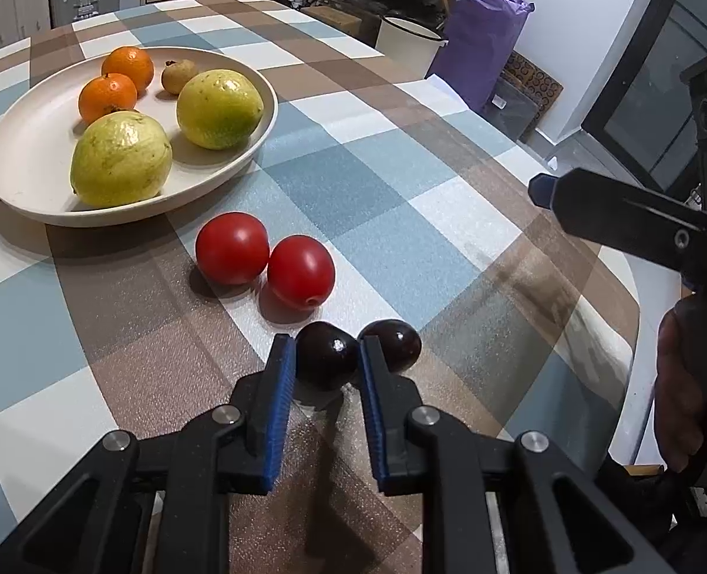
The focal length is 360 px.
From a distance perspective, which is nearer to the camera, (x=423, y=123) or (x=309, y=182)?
(x=309, y=182)

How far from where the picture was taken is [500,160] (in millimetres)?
295

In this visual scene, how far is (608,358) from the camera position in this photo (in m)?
0.20

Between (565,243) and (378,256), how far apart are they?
0.17 metres

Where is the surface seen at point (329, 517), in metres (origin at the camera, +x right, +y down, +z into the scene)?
(-0.007, 0.086, 0.114)

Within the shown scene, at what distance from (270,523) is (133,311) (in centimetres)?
10.2

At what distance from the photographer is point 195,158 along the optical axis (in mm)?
187

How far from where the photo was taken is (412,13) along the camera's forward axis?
118.1 centimetres

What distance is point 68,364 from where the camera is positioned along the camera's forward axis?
4.36 inches

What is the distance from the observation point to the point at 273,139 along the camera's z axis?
22.0cm

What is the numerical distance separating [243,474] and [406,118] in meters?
0.30

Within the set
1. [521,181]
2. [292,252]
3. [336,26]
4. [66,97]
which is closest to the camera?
[292,252]

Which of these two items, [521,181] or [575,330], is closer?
[575,330]

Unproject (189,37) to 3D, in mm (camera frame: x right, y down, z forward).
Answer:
(-175, -268, 293)

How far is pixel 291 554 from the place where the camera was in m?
0.10

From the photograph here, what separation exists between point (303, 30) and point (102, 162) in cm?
37.2

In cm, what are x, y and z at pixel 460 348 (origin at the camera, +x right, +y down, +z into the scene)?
(5.3, 3.1, 17.1)

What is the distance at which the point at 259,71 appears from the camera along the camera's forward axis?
275 mm

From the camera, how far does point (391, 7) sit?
1.22 metres

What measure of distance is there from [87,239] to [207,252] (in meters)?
0.07

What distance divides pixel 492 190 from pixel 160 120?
9.79 inches

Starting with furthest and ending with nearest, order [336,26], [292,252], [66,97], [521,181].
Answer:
[336,26]
[521,181]
[66,97]
[292,252]

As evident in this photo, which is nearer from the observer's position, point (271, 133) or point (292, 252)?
point (292, 252)
